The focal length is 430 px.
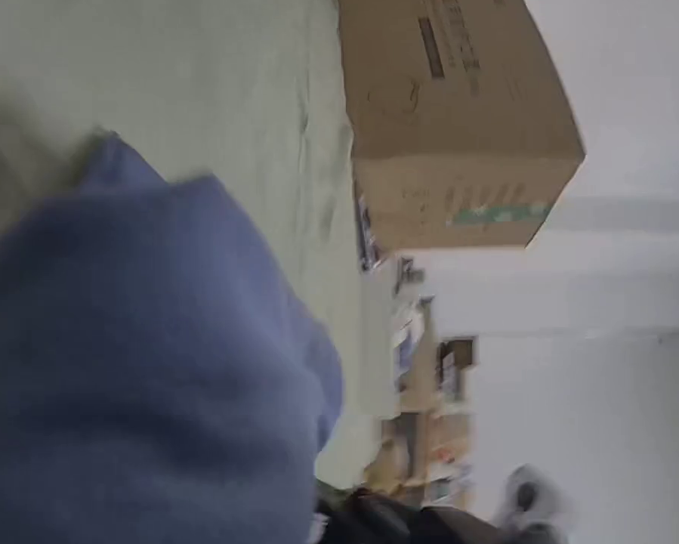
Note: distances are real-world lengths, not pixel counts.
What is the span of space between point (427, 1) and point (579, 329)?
249.8 cm

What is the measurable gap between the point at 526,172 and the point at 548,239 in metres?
1.756

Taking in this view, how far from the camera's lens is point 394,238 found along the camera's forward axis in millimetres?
1226

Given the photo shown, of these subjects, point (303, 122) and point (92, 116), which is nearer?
point (92, 116)

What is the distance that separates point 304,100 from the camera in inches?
14.64

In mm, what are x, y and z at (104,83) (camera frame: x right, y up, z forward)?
(-60, 54, 98)

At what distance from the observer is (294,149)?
12.71 inches

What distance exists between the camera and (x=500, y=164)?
33.11 inches

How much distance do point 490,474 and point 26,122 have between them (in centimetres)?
303.7

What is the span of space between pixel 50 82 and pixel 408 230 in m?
1.126

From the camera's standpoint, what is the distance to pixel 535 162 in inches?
32.36

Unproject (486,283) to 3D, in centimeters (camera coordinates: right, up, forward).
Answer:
(102.6, -6.3, 291.2)

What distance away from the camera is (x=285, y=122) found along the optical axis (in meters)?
0.299

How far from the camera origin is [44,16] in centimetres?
7.3

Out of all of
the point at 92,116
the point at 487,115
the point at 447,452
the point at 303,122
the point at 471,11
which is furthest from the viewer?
the point at 447,452

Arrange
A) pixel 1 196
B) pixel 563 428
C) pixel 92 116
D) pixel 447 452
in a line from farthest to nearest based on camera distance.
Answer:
pixel 563 428
pixel 447 452
pixel 92 116
pixel 1 196

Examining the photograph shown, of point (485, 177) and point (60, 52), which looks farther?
point (485, 177)

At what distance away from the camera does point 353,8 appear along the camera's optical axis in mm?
990

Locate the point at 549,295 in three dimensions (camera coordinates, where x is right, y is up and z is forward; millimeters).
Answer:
(1476, -130, 2824)

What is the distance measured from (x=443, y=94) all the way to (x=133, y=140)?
2.890 ft

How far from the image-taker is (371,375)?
0.783 meters

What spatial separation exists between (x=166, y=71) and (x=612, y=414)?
10.895 ft

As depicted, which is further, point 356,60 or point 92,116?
point 356,60
